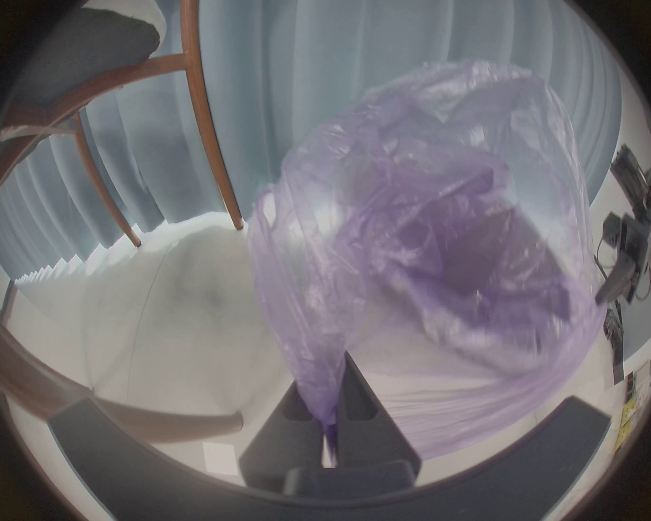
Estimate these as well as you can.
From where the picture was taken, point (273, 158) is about 15.2 inches away.
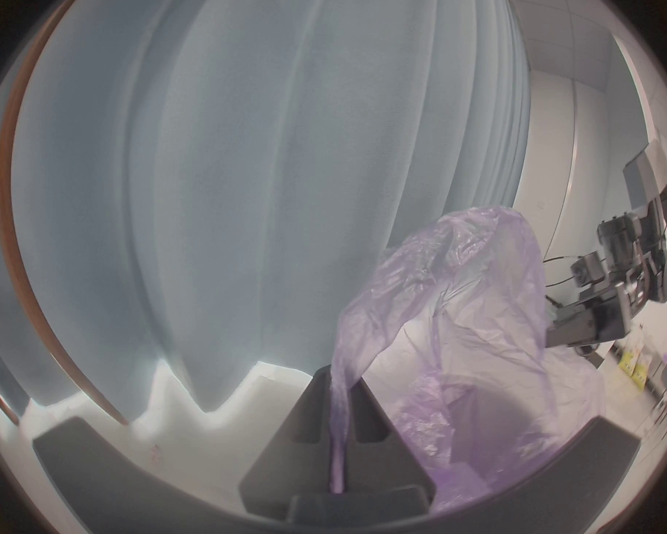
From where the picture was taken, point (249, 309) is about 10.0 inches away.
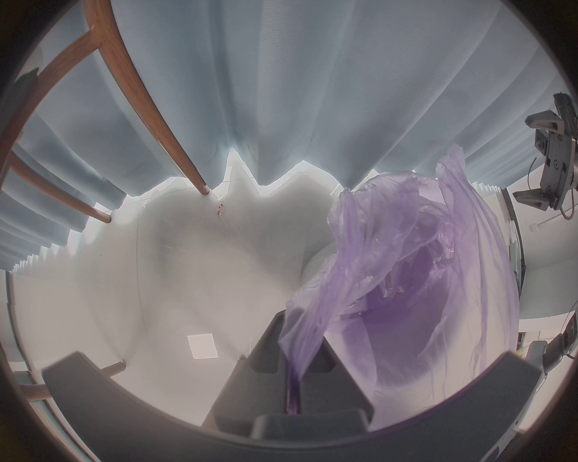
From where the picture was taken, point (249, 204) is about 14.6 inches away.
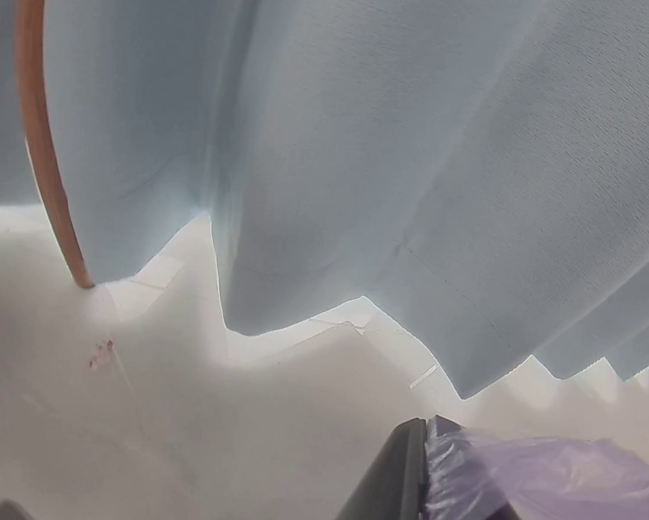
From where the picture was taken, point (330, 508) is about 7.9 inches away.
